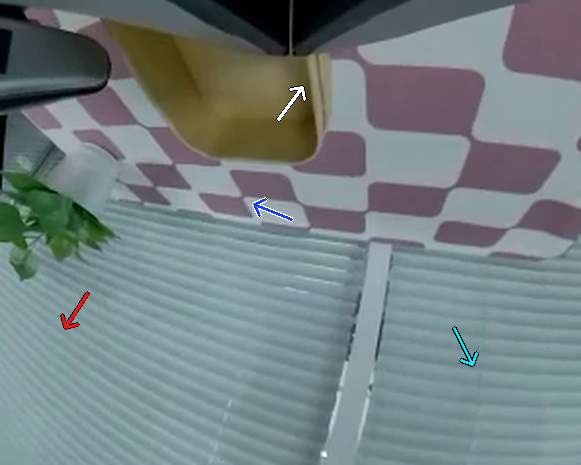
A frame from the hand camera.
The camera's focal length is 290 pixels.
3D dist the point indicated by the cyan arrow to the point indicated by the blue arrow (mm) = 378
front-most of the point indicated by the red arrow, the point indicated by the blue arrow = point indicated by the blue arrow
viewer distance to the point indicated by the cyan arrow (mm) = 351
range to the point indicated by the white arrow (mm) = 188
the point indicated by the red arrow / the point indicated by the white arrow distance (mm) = 654
